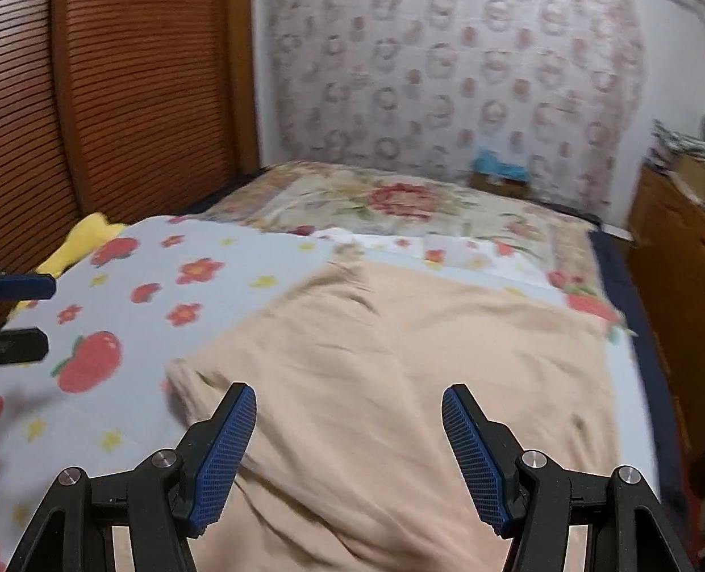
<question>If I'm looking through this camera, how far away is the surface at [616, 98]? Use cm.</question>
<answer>about 128.0 cm</answer>
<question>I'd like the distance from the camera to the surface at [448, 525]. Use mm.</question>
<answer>about 179 mm</answer>
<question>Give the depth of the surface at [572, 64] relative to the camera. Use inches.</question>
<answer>about 51.4 in</answer>
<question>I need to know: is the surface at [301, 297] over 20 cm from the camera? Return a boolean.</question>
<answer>true</answer>
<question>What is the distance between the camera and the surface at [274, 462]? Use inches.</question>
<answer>about 8.2 in</answer>
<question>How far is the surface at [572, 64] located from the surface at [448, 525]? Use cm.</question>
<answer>about 206.7 cm</answer>
